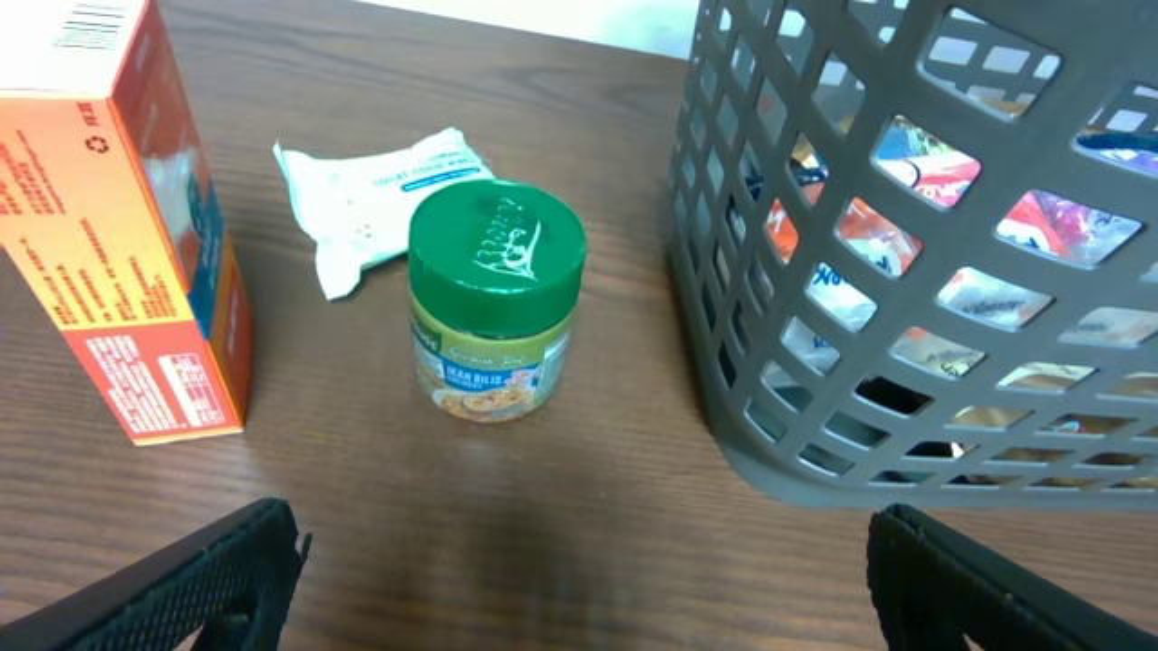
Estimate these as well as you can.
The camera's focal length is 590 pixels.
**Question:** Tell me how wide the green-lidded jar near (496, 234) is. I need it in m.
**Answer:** I'd estimate 0.06 meters.

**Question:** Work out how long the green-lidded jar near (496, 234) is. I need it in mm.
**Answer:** around 99 millimeters

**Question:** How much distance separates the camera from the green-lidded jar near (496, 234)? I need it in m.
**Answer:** About 0.22 meters from the camera.

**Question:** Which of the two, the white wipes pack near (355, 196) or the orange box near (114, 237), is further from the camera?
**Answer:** the white wipes pack

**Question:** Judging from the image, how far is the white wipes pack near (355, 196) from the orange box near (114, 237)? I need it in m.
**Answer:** Straight line: 0.14 meters.

